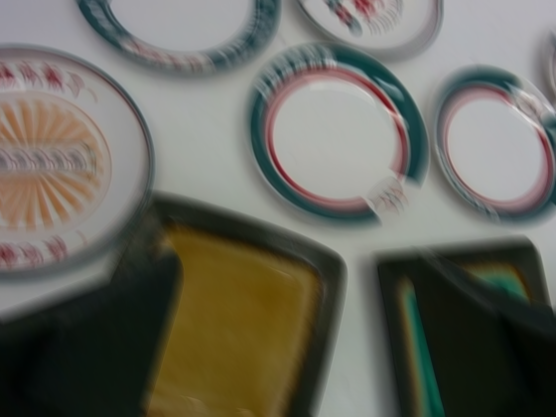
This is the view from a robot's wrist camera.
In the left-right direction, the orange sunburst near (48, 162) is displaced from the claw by 0.219 metres to the left.
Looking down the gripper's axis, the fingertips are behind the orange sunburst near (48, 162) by 0.164 metres.
